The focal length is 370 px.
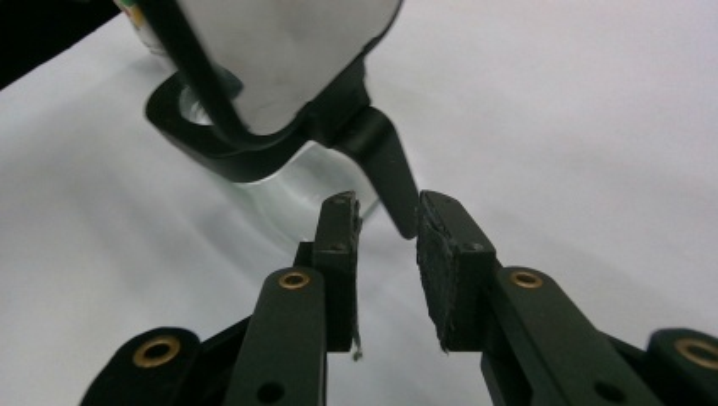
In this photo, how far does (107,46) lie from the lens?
1.327ft

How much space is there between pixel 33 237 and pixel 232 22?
0.276m

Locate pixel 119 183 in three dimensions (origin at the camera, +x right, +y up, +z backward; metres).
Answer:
(-0.168, 0.014, -0.257)

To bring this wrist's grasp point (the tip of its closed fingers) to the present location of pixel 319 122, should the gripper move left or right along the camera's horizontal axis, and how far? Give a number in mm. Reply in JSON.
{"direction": "left", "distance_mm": 20}

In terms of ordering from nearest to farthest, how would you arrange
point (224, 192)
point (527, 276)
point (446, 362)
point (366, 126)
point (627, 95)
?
1. point (527, 276)
2. point (366, 126)
3. point (446, 362)
4. point (627, 95)
5. point (224, 192)

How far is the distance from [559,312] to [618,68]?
0.193 meters

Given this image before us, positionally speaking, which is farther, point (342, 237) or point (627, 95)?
point (627, 95)

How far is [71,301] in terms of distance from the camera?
20.7 centimetres

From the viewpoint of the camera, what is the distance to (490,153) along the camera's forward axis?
188 mm

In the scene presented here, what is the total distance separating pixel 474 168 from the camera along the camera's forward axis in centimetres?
18.5

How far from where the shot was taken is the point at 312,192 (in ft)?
0.676

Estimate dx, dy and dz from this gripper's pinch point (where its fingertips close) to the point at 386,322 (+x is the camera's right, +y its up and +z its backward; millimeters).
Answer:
(3, -41, -42)

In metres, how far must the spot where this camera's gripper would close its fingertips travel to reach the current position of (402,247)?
0.062

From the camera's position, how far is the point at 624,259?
142 millimetres

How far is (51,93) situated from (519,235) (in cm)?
45.3

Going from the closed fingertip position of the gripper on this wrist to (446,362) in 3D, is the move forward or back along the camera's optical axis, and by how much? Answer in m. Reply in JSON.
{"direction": "forward", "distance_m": 0.027}

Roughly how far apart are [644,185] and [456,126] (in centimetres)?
9.0

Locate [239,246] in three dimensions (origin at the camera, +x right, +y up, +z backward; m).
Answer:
(-0.064, -0.023, -0.199)

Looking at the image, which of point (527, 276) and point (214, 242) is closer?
point (527, 276)

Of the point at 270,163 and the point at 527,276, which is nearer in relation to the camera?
the point at 527,276

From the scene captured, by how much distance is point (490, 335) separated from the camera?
0.075 meters

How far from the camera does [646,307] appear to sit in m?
0.131

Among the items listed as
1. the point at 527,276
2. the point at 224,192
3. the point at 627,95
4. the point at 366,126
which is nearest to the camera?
the point at 527,276

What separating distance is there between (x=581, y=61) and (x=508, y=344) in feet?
0.656

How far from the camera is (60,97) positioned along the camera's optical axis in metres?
0.362

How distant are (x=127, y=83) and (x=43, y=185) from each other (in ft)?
0.387

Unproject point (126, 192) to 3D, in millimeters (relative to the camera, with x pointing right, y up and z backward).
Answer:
(-159, 8, -251)
